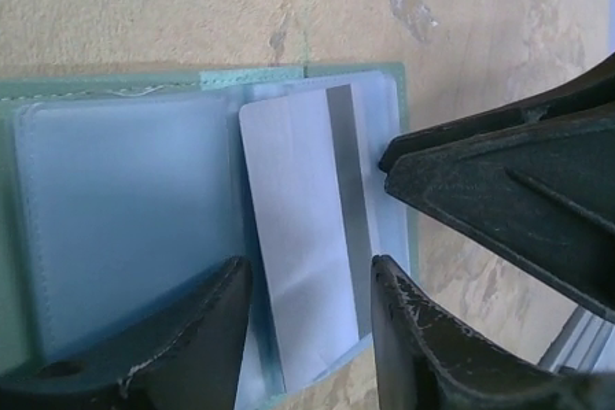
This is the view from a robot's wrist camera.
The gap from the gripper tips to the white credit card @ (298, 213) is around 2 cm.
